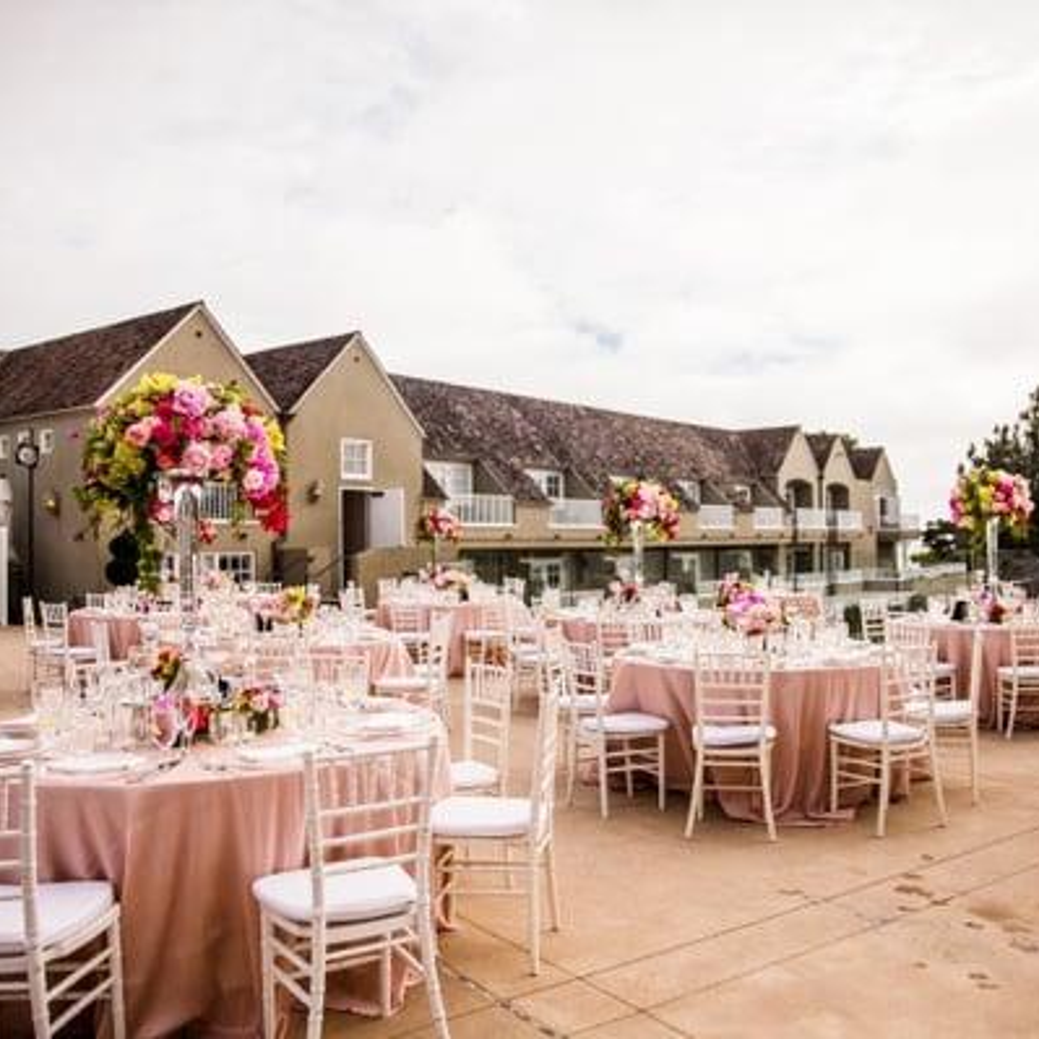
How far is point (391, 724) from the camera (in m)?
4.930
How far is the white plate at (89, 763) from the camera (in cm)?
403.5
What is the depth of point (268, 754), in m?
4.160
